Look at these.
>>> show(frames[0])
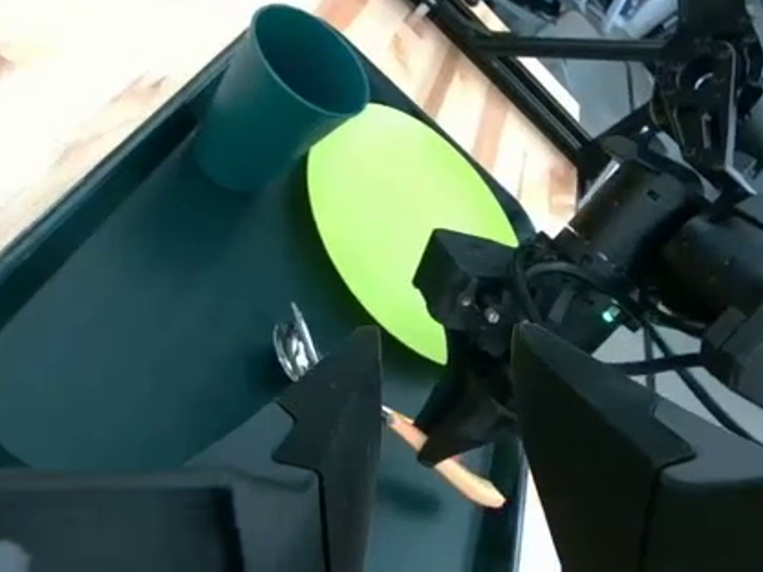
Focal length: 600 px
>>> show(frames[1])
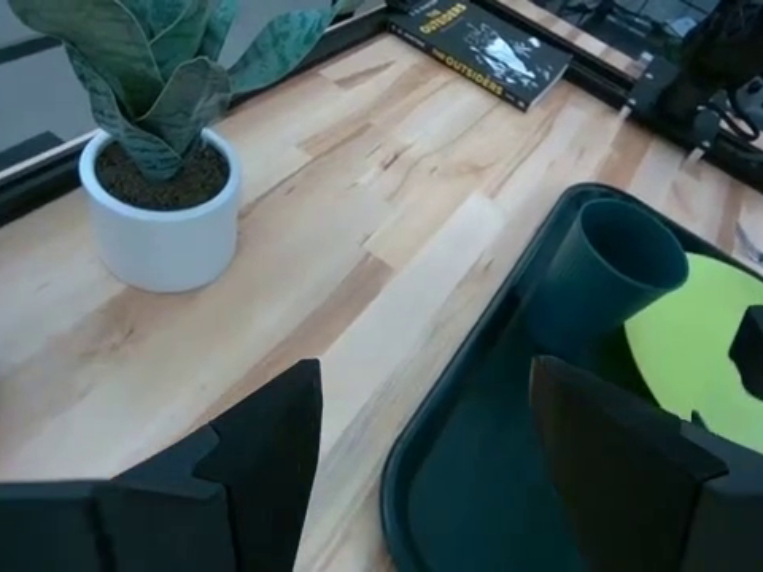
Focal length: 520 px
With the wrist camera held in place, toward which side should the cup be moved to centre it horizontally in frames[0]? right
